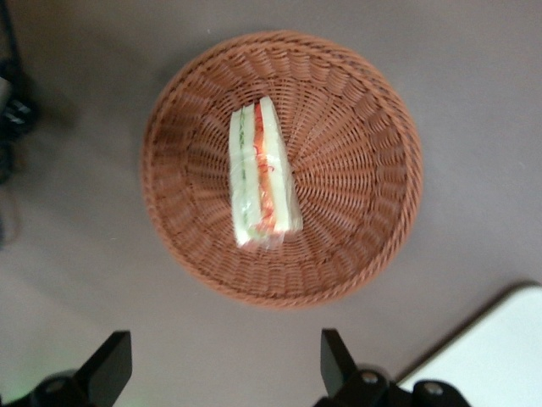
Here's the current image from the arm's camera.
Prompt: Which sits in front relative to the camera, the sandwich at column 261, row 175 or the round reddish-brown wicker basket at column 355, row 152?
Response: Pretty sure it's the sandwich.

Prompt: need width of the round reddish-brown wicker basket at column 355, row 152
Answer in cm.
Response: Roughly 29.0 cm.

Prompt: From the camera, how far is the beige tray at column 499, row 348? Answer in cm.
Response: Maybe 43.1 cm.

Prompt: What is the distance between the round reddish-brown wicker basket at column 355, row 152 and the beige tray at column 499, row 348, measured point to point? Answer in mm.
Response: Best guess: 330 mm.

